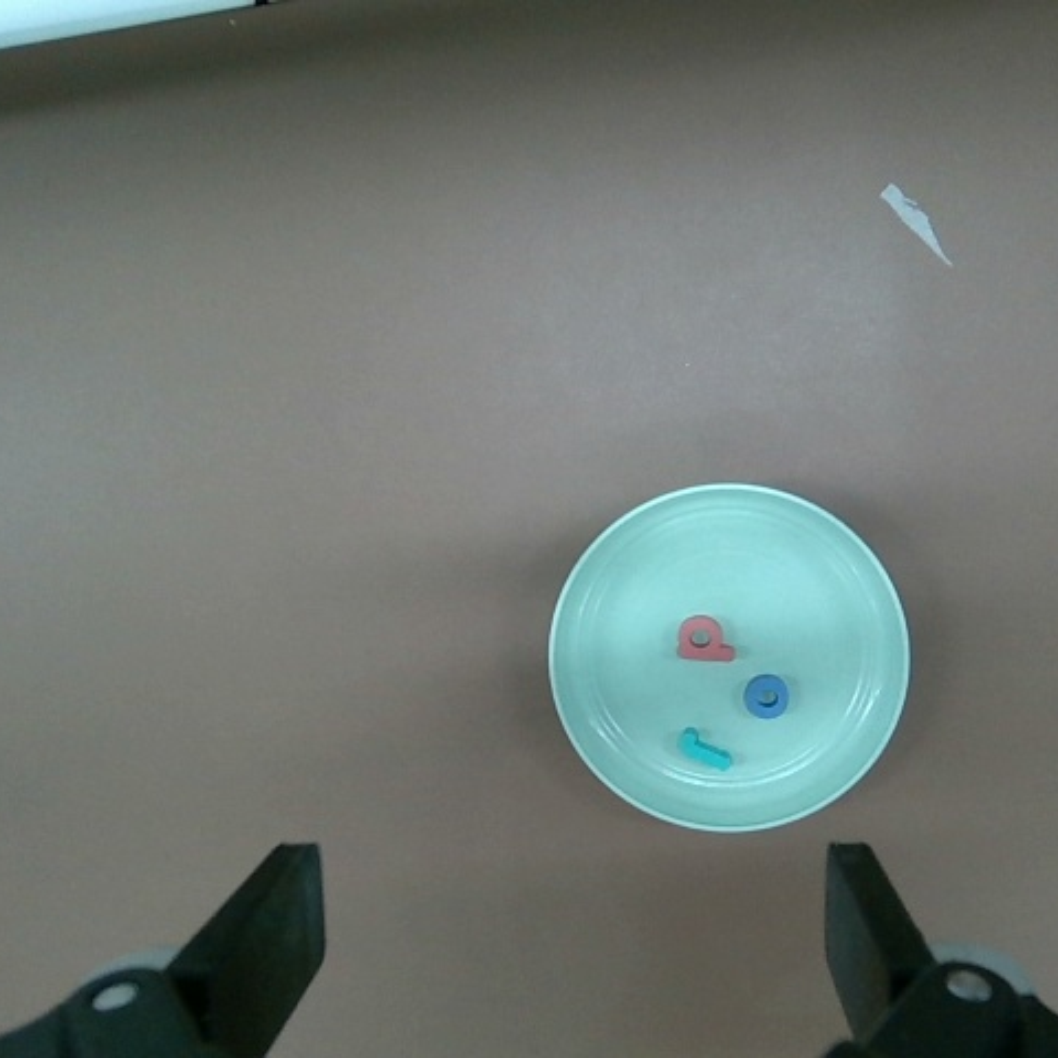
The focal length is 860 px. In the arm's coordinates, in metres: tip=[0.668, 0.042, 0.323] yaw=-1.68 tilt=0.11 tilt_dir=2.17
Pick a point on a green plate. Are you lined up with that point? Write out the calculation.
Green plate: at (646, 578)
Spot straight below the gripper: (662, 555)
Gap right in the image ~ -0.009 m
Gap up in the image ~ -0.013 m
Image right, in the arm's axes = (cos(yaw), sin(yaw)) = (cos(-1.68), sin(-1.68)) = (-0.109, -0.994)
Image up, in the arm's axes = (-sin(yaw), cos(yaw)) = (0.994, -0.109)
Move = gap right * image right + gap up * image up = -0.009 * (-0.109, -0.994) + (-0.013) * (0.994, -0.109) = (-0.012, 0.010) m
Goal = tip + move = (0.668, 0.042) + (-0.012, 0.010) = (0.656, 0.052) m
Distance to move = sqrt((-0.012)**2 + 0.010**2) = 0.016 m
Lined up (within 0.02 m)? 0.016 < 0.02, so yes
